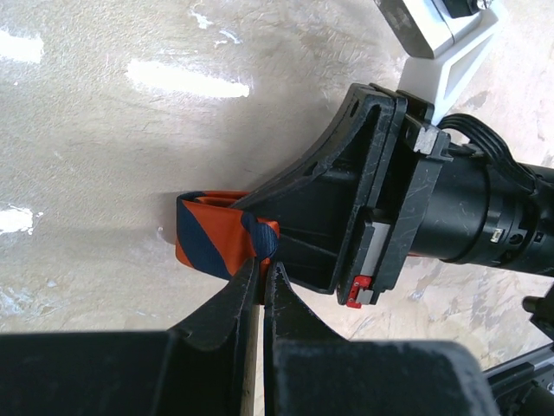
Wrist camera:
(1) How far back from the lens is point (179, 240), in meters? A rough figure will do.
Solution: Roughly 0.18 meters from the viewpoint.
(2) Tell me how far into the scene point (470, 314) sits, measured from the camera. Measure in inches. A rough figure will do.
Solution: Its depth is about 16 inches.
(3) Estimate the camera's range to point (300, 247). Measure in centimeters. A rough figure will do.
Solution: That's 17 centimeters.
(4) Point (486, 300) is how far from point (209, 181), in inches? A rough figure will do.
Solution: 15 inches
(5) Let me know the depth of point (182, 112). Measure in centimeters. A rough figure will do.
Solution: About 18 centimeters from the camera.
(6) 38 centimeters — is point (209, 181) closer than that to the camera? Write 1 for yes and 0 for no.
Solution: 1
